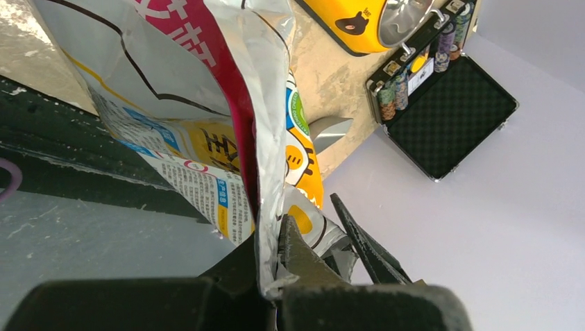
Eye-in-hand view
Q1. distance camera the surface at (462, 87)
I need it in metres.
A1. The camera is 0.799 metres from the surface at (462, 87).

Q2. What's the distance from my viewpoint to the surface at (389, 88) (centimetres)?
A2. Estimated at 64.4 centimetres.

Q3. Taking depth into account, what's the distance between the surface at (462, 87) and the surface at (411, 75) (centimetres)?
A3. 18.9 centimetres or so.

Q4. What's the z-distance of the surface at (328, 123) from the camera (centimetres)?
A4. It's 61.2 centimetres away.

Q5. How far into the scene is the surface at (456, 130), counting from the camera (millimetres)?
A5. Roughly 797 millimetres from the viewpoint.

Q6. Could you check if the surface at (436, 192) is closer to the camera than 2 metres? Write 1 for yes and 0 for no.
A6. 1

